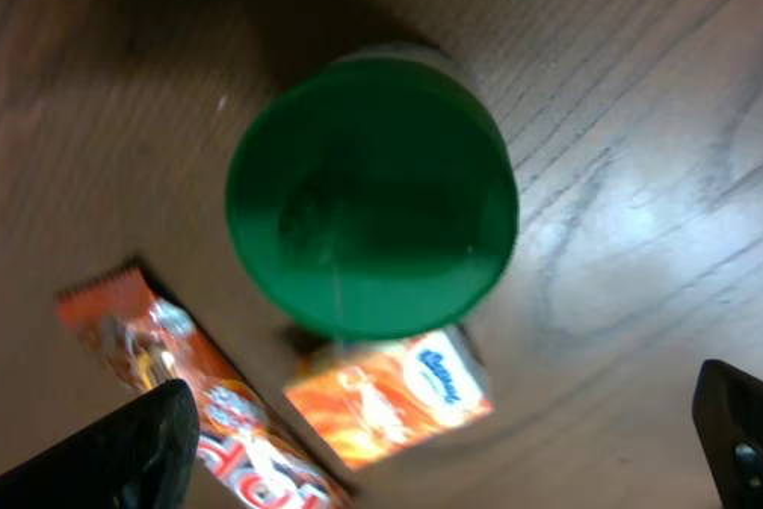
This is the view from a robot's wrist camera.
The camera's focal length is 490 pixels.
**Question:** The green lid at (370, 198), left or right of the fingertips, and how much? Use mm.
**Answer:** 14 millimeters left

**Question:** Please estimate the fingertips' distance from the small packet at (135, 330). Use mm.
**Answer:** 172 millimeters

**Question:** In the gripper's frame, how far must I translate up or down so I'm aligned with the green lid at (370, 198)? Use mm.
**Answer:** 33 millimeters up

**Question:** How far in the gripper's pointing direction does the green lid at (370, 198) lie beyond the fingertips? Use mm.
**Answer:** 30 millimeters

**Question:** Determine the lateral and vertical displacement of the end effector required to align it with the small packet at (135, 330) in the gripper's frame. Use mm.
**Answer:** 130 millimeters left; 53 millimeters down

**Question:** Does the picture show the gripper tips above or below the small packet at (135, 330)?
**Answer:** below

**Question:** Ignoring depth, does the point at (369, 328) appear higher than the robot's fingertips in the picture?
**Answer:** yes

